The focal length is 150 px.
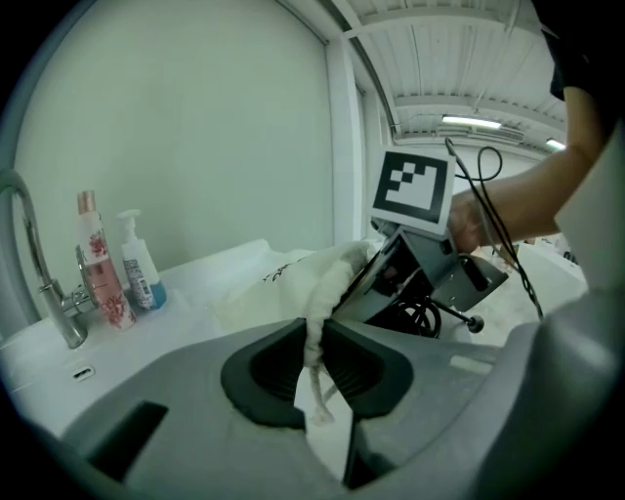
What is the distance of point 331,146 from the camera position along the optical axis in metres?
1.00

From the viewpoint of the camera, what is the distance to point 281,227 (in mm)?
722

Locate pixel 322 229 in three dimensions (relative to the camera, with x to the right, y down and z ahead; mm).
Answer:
(76, -134, 1052)

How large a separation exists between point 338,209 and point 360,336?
3.739 ft

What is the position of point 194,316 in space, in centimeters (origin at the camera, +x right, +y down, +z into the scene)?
(-21.5, 12.7, 21.4)

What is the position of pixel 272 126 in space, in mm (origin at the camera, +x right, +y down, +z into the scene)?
(-182, -562, 560)

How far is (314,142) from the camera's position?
830 mm

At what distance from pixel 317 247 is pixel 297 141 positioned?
68.3 centimetres

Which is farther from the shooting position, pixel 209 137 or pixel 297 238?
pixel 297 238

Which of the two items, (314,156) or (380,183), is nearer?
(380,183)

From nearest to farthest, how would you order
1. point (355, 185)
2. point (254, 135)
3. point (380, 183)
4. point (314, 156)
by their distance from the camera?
point (380, 183) → point (254, 135) → point (314, 156) → point (355, 185)

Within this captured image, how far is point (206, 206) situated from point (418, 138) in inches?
164.58

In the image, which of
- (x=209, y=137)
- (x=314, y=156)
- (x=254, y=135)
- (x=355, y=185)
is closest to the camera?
(x=209, y=137)

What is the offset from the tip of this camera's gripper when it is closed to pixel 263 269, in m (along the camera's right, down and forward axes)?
(-0.145, 0.007, 0.288)

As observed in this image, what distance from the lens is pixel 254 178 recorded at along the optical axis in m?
0.55

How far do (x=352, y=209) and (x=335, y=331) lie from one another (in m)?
1.11

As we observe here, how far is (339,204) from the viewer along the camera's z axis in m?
1.13

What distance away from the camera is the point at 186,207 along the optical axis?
1.189 ft

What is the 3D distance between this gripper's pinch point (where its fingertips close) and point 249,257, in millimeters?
364

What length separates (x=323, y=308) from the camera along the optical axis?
10.4 centimetres

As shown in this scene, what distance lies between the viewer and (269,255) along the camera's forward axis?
453mm

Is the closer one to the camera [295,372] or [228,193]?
[295,372]

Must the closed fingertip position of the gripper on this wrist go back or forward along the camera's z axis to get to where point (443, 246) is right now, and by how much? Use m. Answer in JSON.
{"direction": "back", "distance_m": 0.019}

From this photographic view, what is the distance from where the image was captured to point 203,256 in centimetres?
42.9

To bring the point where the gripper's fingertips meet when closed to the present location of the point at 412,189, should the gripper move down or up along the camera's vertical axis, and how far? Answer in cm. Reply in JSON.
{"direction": "up", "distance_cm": 9.8}

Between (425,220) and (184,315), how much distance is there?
360mm

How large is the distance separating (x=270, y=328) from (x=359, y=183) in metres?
1.28
